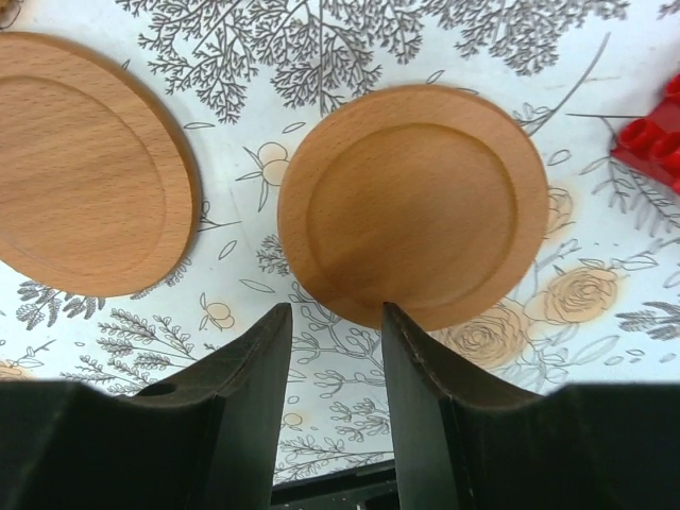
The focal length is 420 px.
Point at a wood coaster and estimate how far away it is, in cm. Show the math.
Pixel: (414, 197)
Endpoints: (278, 207), (547, 207)
Apparent size = 547 - 278 = 269 px
True size ≈ 8.6 cm
Depth = focal length · true size / apparent size = 420 · 8.6 / 269 = 13.4 cm
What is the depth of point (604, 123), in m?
0.13
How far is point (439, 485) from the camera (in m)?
0.07
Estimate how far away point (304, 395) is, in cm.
19.3
